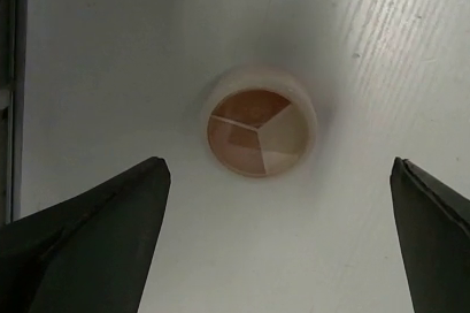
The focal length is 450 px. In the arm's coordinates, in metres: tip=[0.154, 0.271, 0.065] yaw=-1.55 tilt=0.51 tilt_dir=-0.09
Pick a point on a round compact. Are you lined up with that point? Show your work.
Round compact: at (260, 128)
Spot straight below the gripper: (277, 121)
Error right in the image ≈ -0.007 m
Error up in the image ≈ -0.003 m
Image right, in the arm's axes = (cos(yaw), sin(yaw)) = (cos(-1.55), sin(-1.55)) = (0.021, -1.000)
Image up, in the arm's axes = (-sin(yaw), cos(yaw)) = (1.000, 0.021)
Move = error right * image right + error up * image up = -0.007 * (0.021, -1.000) + (-0.003) * (1.000, 0.021) = (-0.003, 0.007) m
Goal = tip + move = (0.154, 0.271) + (-0.003, 0.007) = (0.151, 0.278) m
Length of the move = sqrt((-0.003)^2 + 0.007^2) = 0.008 m
Lined up (within 0.02 m)? 0.008 < 0.02, so yes
